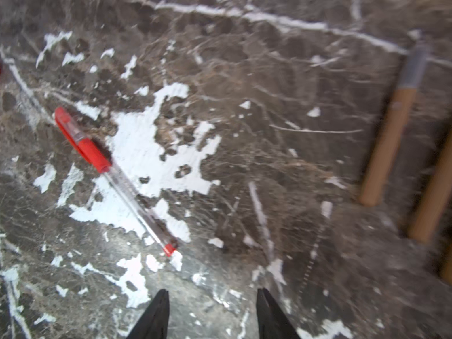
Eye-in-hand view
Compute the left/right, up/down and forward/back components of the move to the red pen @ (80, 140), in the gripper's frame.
left by 11.3 centimeters, up by 3.9 centimeters, forward by 9.0 centimeters
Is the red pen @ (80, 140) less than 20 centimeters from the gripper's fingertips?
yes
